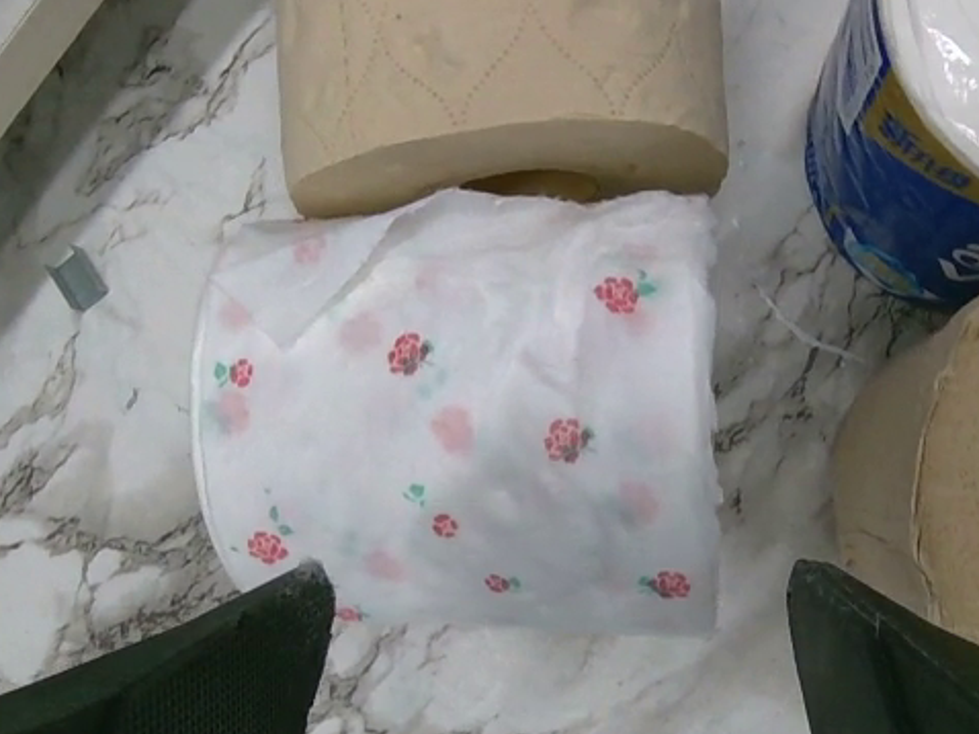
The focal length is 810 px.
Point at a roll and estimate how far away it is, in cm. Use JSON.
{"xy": [576, 89], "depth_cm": 16.4}
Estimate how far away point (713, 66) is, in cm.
18.1
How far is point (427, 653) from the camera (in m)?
0.278
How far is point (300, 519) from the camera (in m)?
0.177
